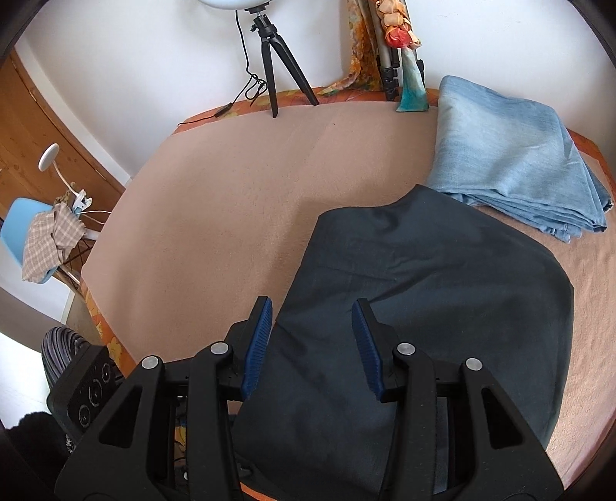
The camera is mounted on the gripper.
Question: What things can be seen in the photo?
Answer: Dark garment, light blue denim, table, small tripod, blue chair, checked cloth, gripper

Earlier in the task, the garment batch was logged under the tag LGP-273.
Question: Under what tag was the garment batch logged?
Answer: LGP-273

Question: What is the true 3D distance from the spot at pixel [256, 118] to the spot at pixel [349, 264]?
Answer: Around 40.4 cm, point to point.

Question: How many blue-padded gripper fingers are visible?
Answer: Two

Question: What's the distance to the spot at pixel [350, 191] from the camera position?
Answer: 27.7 cm, roughly.

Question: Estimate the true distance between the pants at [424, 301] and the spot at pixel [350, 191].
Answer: Best guess: 16.5 cm.

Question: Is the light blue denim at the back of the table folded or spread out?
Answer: Folded

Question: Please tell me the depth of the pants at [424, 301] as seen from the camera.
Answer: Somewhere near 15.3 cm.

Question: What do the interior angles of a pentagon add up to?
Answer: 540 degrees

